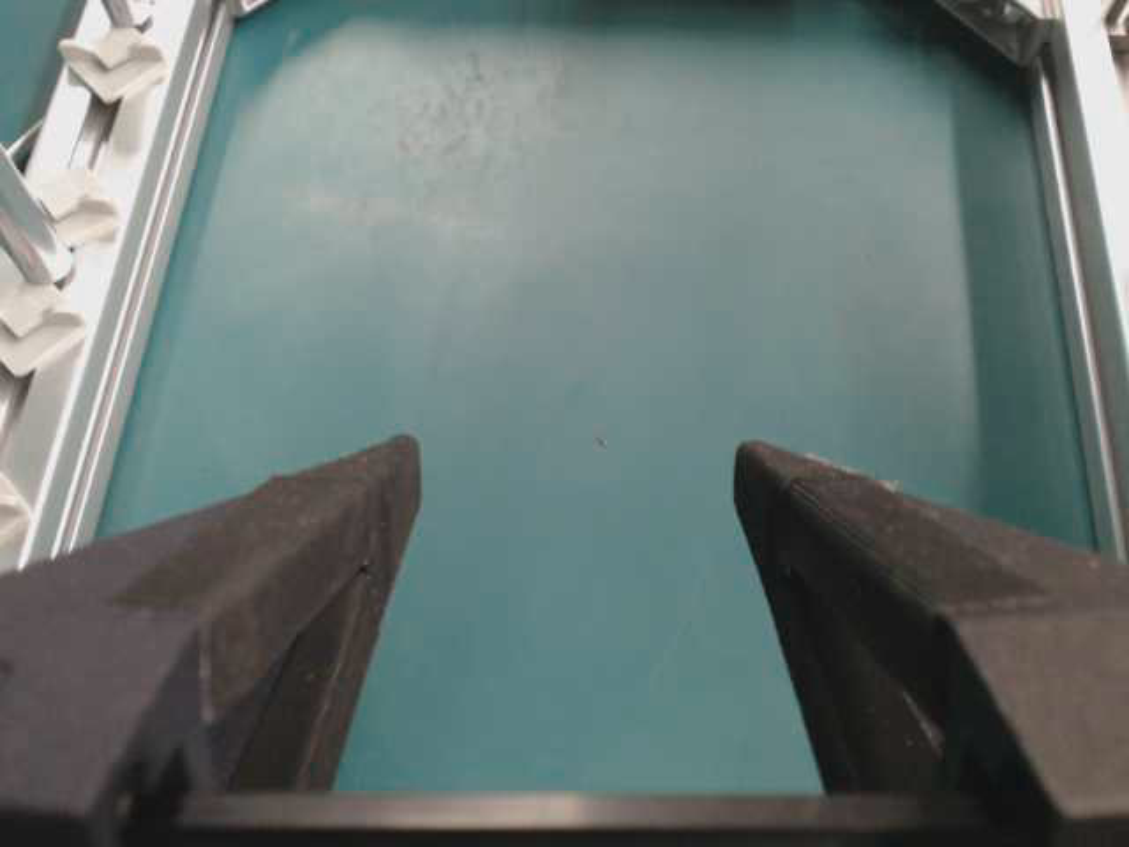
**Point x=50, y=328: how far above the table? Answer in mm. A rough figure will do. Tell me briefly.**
Relative to the table, the height of point x=50, y=328 is 35 mm.

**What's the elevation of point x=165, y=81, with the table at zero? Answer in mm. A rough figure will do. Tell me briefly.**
Relative to the table, the height of point x=165, y=81 is 31 mm.

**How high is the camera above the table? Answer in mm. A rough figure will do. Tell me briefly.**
The camera is 257 mm above the table.

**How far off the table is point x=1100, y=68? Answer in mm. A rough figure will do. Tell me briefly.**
Relative to the table, the height of point x=1100, y=68 is 22 mm.

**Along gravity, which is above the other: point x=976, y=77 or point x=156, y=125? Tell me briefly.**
The one that's higher is point x=156, y=125.

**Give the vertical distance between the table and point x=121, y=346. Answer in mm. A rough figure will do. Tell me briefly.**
Point x=121, y=346 is 16 mm above the table.

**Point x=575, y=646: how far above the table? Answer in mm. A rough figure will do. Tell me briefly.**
Point x=575, y=646 is 0 mm above the table.

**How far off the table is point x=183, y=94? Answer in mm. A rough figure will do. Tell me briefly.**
Point x=183, y=94 is 19 mm above the table.

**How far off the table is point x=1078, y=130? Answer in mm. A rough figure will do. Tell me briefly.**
Measured up from the table, point x=1078, y=130 is at 21 mm.

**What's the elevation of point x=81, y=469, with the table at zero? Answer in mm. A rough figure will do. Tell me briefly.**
Relative to the table, the height of point x=81, y=469 is 20 mm.

